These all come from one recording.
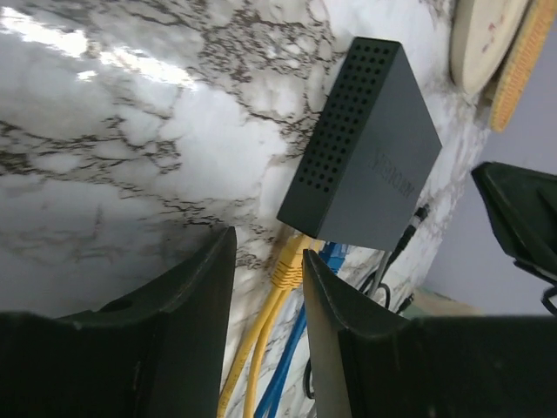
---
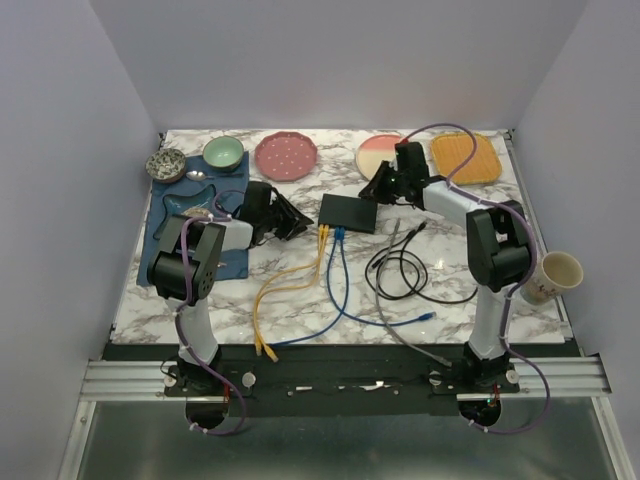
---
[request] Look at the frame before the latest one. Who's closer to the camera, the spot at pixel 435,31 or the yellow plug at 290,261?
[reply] the yellow plug at 290,261
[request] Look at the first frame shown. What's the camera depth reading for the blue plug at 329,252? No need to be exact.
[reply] roughly 215 mm
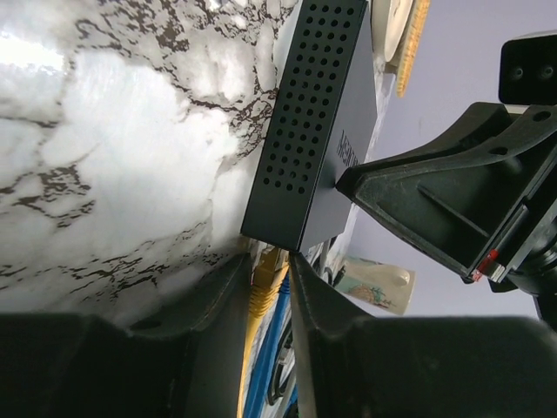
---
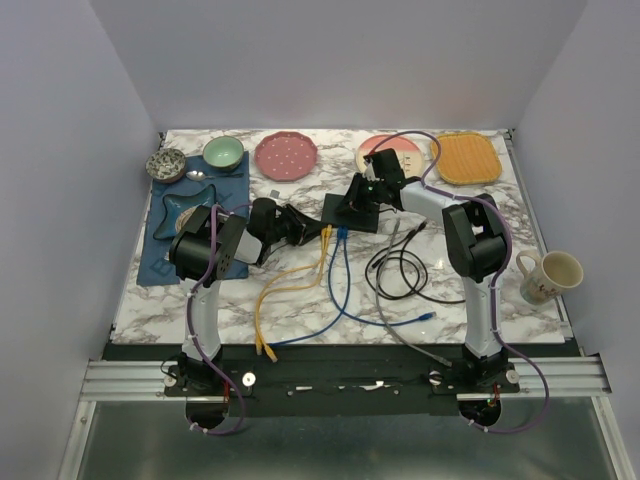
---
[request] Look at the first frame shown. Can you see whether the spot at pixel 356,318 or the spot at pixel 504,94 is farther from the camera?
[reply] the spot at pixel 504,94
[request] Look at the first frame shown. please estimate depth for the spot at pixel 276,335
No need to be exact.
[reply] roughly 235 mm
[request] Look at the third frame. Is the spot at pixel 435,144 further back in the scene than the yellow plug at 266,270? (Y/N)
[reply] Y
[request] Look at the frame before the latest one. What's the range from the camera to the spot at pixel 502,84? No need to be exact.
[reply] roughly 227 mm
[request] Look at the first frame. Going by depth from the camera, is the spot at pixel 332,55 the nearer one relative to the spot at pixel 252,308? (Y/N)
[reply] Y
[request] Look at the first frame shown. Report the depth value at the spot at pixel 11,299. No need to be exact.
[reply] roughly 91 mm
